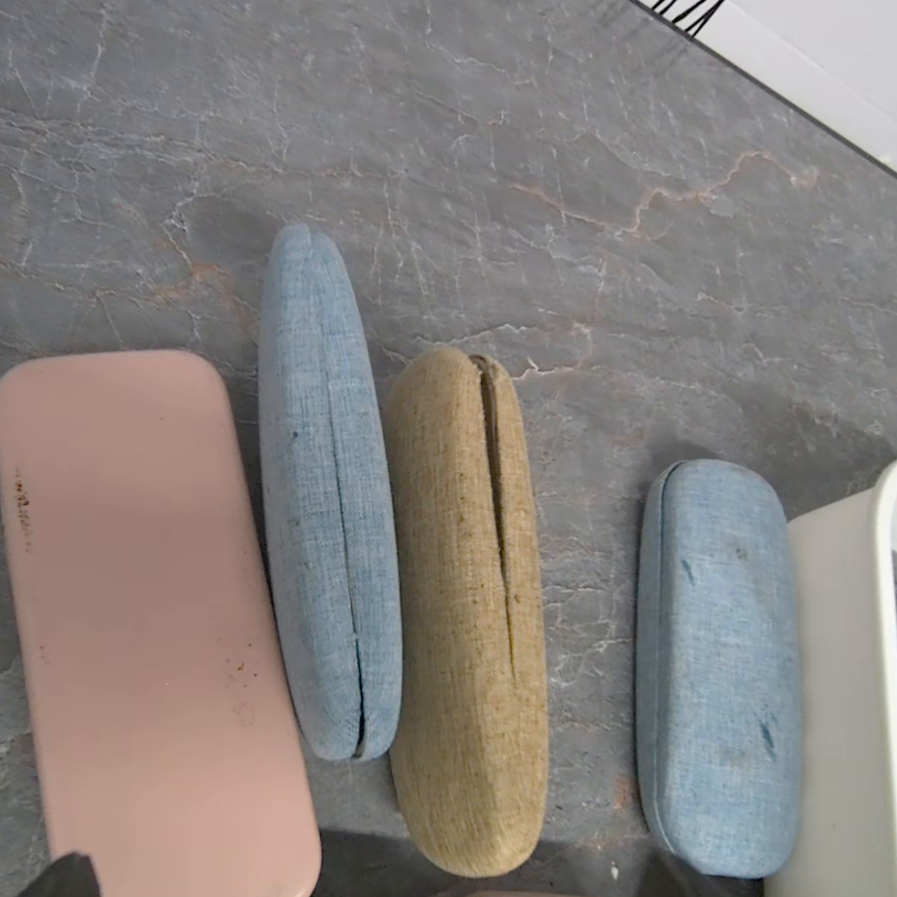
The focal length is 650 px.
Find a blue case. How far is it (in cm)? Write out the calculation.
Location: (718, 602)
Endpoints: (636, 669), (798, 669)
Size in the image = 798 - 636 = 162 px
True size: about 6.5 cm
Depth = focal length * true size / size in the image = 650 * 6.5 / 162 = 26.1 cm
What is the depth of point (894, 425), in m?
0.399
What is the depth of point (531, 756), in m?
0.187
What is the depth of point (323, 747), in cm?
18.2
